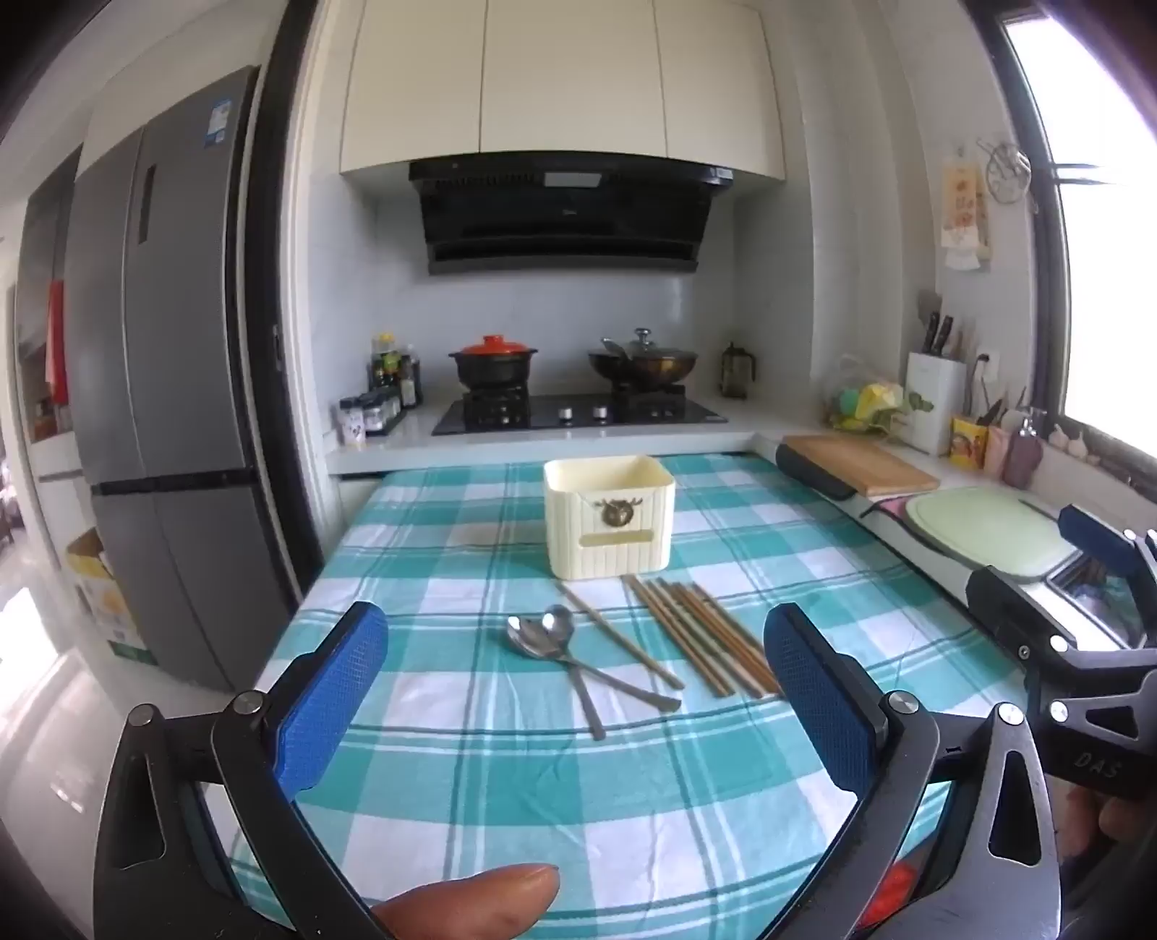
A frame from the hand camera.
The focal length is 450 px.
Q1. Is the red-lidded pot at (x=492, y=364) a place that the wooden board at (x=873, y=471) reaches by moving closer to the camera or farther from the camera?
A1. farther

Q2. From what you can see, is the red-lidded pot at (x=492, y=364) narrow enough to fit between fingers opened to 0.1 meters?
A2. no

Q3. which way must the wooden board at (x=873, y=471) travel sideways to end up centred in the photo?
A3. left

